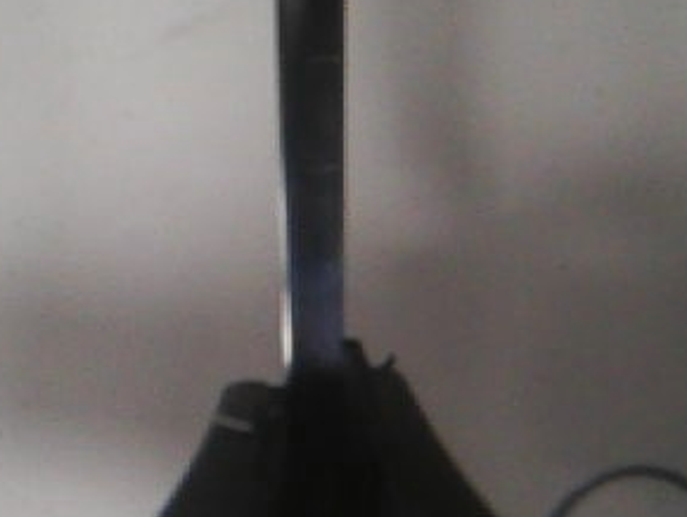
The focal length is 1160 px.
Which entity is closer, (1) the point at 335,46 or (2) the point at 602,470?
(1) the point at 335,46

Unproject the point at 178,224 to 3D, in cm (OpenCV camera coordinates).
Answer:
(-2.2, -0.5, 15.5)

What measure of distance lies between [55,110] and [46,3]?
0.046 ft

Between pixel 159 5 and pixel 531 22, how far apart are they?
4.9 centimetres

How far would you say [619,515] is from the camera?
0.526ft

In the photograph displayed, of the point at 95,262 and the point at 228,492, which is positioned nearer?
the point at 228,492

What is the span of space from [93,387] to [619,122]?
0.256 ft

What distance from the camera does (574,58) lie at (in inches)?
5.96

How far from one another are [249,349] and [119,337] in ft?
0.058

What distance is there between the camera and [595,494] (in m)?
0.160

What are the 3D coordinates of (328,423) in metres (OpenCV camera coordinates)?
(-0.001, 0.014, 0.104)

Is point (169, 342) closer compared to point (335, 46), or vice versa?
point (335, 46)

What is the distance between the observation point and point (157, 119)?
0.502 ft

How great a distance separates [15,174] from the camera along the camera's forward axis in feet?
0.505

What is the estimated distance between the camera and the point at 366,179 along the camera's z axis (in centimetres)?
15.4

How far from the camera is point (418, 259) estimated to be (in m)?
0.155

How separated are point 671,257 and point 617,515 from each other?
0.035 metres

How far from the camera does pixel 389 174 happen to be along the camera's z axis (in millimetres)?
154

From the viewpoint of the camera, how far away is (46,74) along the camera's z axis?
152mm

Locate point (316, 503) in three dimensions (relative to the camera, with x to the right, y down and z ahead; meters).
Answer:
(-0.002, 0.021, 0.103)

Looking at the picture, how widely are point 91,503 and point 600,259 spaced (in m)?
0.075
